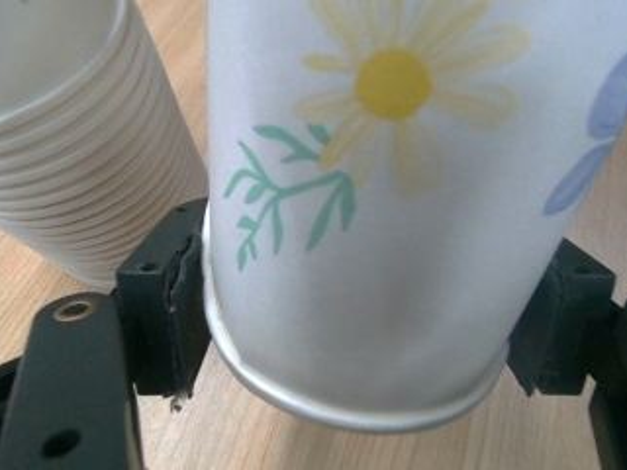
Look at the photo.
closer one? the single paper cup at pixel column 373, row 196 / the spot at column 81, row 234 -> The single paper cup at pixel column 373, row 196.
does the spot at column 557, row 404 exceed 200 mm in distance from the camera
Return a boolean. -> False
Which one is deeper in the image, the spot at column 553, row 371 or the spot at column 261, row 410? -> The spot at column 261, row 410.
How much farther off is the spot at column 161, row 322 than the spot at column 386, row 169? -> Around 26 mm.
